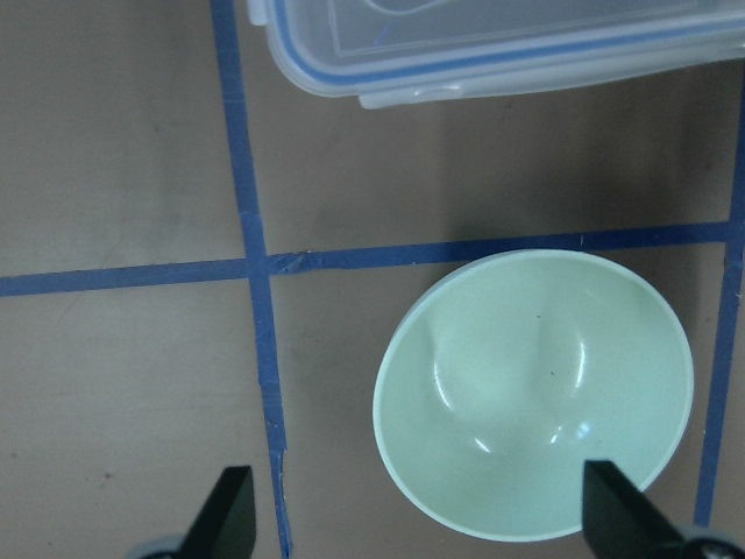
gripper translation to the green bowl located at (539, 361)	right by 7.2 centimetres, up by 0.2 centimetres, forward by 11.9 centimetres
